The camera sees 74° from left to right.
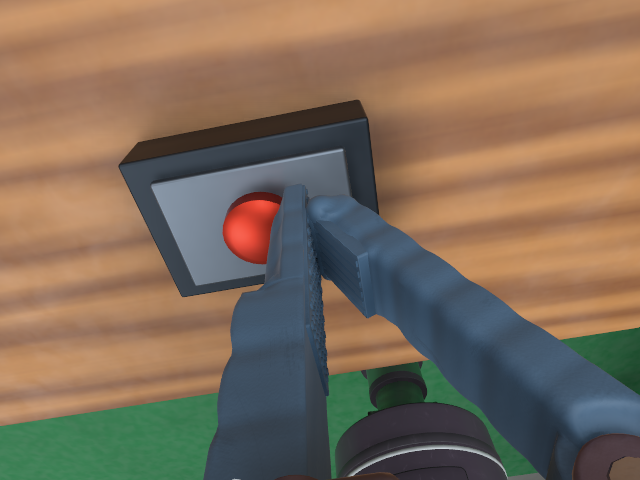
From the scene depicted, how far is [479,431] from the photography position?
0.71m

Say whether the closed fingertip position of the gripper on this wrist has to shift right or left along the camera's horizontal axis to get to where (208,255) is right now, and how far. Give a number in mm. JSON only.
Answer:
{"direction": "left", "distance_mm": 66}

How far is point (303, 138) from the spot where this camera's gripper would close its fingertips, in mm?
49

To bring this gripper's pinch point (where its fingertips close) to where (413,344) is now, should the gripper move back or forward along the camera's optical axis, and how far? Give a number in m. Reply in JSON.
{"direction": "back", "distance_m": 0.059}

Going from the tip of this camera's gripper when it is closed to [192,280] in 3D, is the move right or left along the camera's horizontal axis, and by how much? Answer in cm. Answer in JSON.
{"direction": "left", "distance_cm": 8.1}

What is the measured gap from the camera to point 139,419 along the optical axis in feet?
6.17

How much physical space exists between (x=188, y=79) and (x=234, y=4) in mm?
48

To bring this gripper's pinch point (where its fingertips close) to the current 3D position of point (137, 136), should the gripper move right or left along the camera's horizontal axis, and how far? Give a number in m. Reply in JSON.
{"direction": "left", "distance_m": 0.109}

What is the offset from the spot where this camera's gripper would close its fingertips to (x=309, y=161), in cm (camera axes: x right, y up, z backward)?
(-0.2, 3.0, -2.5)

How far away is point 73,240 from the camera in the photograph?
0.980 feet

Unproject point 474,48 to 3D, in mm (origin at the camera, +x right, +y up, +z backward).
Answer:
(88, 109, -239)

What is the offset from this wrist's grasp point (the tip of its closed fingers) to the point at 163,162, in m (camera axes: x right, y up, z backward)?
(-0.083, 0.030, -0.028)

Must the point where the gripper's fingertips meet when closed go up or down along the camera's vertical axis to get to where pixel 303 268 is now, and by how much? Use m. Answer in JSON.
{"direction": "down", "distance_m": 0.022}

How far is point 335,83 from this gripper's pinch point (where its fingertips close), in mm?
91

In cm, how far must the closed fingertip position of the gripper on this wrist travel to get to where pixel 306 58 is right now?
9.7

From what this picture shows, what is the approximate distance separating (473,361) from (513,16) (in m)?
0.20

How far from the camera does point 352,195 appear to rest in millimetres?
248

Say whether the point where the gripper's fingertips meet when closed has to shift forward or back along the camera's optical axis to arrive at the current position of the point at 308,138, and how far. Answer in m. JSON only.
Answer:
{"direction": "forward", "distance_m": 0.024}

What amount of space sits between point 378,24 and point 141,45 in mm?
130

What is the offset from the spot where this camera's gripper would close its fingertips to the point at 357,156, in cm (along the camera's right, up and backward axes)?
(2.4, 3.4, -3.1)
